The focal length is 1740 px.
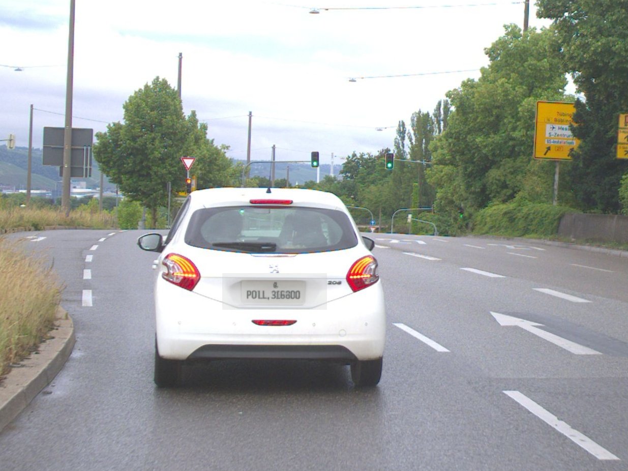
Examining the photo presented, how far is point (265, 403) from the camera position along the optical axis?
12.4 meters

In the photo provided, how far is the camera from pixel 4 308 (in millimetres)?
13760

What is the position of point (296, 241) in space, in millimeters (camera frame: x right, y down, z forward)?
(-117, 45, 11988)

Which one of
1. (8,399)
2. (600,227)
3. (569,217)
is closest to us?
(8,399)

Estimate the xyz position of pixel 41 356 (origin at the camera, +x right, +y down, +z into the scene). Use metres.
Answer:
(-2.14, 0.95, 13.82)

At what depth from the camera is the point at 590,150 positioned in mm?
59760

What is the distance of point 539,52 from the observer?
78429 mm

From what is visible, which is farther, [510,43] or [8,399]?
[510,43]

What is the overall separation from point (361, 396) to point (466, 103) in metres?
67.0

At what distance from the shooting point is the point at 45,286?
1573 centimetres

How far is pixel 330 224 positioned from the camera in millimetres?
12077

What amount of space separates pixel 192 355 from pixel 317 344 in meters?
0.84

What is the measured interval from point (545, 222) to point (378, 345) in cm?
4636

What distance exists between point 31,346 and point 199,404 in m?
1.61

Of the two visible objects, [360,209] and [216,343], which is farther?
[360,209]

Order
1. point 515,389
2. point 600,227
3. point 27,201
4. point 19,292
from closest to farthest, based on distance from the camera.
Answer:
point 515,389
point 19,292
point 600,227
point 27,201

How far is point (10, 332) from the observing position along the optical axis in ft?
42.7

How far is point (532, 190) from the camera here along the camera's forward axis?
2915 inches

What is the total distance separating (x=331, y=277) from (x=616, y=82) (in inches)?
1481

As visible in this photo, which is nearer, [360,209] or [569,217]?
[360,209]

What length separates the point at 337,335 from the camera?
38.7 feet

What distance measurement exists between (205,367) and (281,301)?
2.23ft

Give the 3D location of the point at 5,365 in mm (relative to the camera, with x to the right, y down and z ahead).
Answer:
(-2074, 865, 11798)
